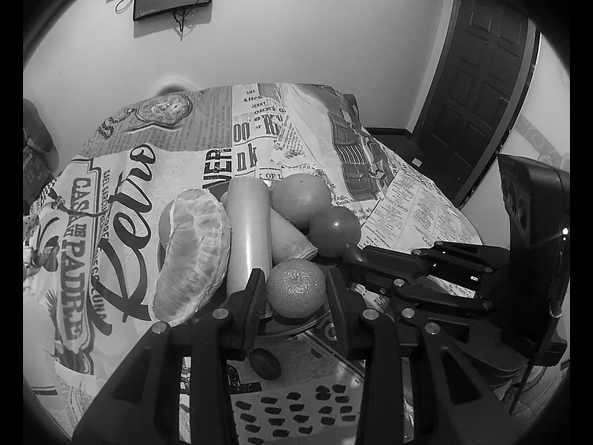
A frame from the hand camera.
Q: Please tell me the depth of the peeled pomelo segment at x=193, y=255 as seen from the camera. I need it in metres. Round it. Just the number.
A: 0.12
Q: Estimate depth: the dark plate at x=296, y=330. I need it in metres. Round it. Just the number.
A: 0.14
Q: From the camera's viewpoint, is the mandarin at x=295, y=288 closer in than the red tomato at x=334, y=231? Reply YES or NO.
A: YES
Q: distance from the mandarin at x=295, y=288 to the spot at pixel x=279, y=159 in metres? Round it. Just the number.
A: 0.24
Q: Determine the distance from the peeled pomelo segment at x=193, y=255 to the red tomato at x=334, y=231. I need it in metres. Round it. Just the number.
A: 0.11
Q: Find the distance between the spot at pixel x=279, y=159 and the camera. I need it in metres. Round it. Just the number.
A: 0.31
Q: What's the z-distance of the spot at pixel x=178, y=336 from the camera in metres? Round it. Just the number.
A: 0.06
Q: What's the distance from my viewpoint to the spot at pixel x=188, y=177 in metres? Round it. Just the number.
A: 0.27
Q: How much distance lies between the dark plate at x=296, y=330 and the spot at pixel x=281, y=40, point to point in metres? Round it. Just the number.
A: 1.33
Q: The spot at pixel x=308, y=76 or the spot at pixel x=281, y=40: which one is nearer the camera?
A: spot at pixel x=281, y=40
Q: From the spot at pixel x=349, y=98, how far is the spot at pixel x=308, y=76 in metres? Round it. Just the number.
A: 0.30
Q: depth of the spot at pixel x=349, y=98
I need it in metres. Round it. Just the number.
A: 1.19
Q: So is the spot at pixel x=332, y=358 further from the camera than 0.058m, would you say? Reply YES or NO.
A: YES
